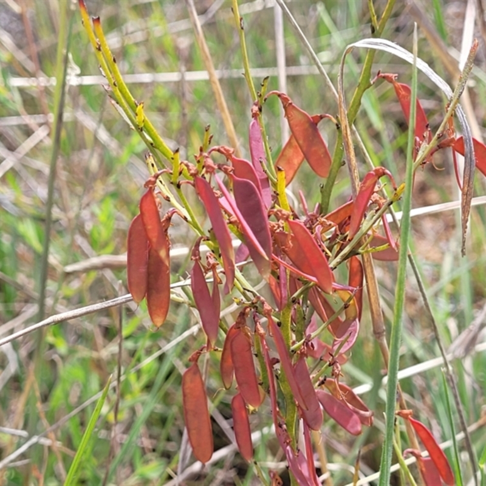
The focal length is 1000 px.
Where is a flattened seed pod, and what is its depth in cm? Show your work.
Pixel: (197, 414)
Edge pixels: (191, 365), (204, 462)
Apparent size = sqrt((204 - 191)^2 + (462 - 365)^2) = 98 px
Physical size: about 2.6 cm
Depth = focal length * physical size / apparent size = 1000 * 2.6 / 98 = 26.5 cm
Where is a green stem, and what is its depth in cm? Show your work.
Pixel: (127, 92)
Edge pixels: (93, 19), (169, 160)
Apparent size = sqrt((169 - 93)^2 + (160 - 19)^2) = 160 px
Physical size: about 3.9 cm
Depth = focal length * physical size / apparent size = 1000 * 3.9 / 160 = 24.4 cm
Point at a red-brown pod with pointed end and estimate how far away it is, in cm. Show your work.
Pixel: (218, 229)
Edge pixels: (202, 178), (230, 290)
Apparent size = sqrt((230 - 202)^2 + (290 - 178)^2) = 115 px
Physical size: about 2.6 cm
Depth = focal length * physical size / apparent size = 1000 * 2.6 / 115 = 22.6 cm
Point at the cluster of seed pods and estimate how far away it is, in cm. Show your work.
Pixel: (288, 284)
Edge pixels: (270, 93), (297, 482)
Apparent size = sqrt((297 - 270)^2 + (482 - 93)^2) = 390 px
Physical size: about 10.2 cm
Depth = focal length * physical size / apparent size = 1000 * 10.2 / 390 = 26.2 cm
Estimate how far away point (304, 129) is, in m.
0.28
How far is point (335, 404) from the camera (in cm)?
28.3
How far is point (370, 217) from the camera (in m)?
0.26
